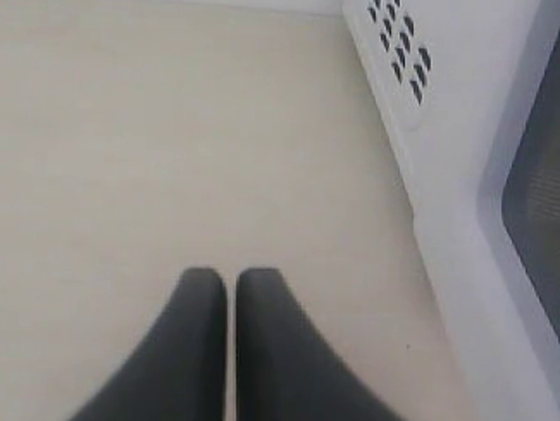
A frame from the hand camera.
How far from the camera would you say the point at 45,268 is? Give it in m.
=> 0.403 meters.
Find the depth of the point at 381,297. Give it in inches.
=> It's roughly 16.5 inches from the lens.
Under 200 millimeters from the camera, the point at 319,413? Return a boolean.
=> true
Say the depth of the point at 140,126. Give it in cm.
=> Around 51.3 centimeters.
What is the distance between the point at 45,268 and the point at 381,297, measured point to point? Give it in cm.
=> I get 16.2 centimeters.
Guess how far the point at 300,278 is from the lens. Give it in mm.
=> About 422 millimeters.
